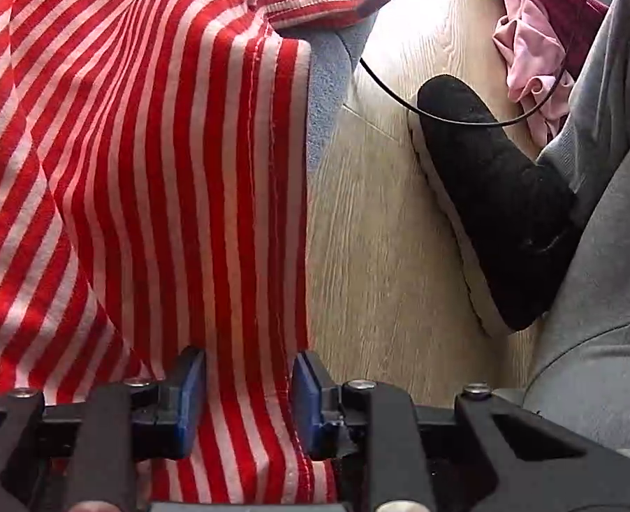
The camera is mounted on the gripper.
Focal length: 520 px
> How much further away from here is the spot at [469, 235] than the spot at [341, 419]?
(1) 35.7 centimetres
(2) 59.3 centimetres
(1)
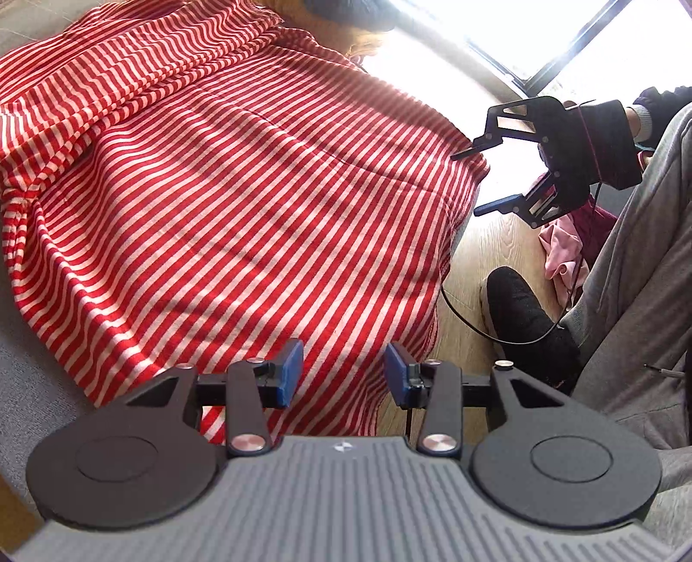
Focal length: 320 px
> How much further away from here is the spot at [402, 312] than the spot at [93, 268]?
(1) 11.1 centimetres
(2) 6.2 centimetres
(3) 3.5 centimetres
(2)
